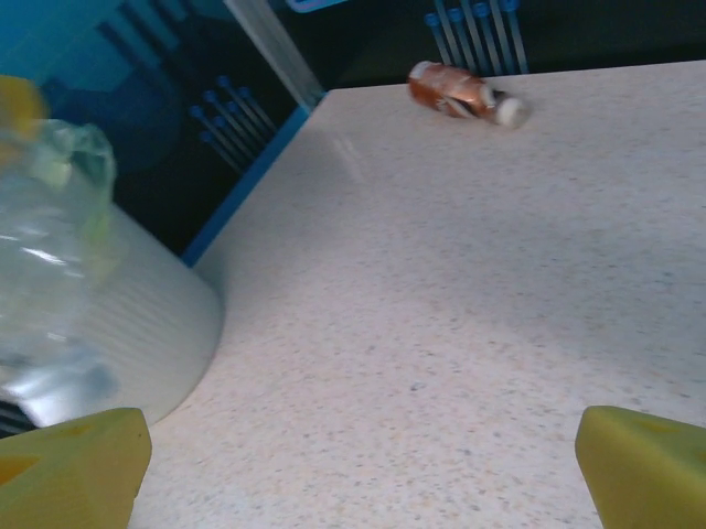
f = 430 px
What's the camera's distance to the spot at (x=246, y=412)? 46.4 cm
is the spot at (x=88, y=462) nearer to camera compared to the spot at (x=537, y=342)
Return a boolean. true
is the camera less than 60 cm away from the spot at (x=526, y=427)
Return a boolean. true
